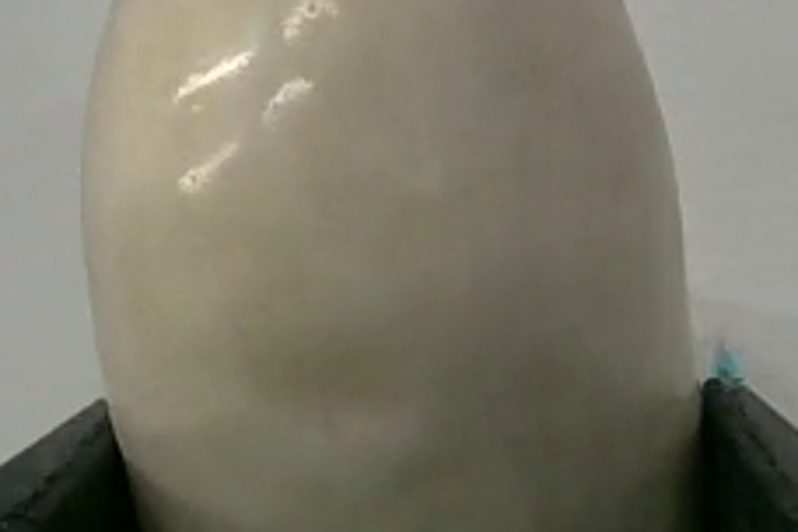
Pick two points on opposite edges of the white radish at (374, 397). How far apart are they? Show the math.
Actual size ~ 5.1 cm
Opposite edges: (117, 423), (692, 366)
Size in pixels = sqrt((692 - 117)**2 + (423 - 366)**2) = 578 px
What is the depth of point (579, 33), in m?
0.117
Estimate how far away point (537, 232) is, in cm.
11.0
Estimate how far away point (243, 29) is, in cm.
10.9
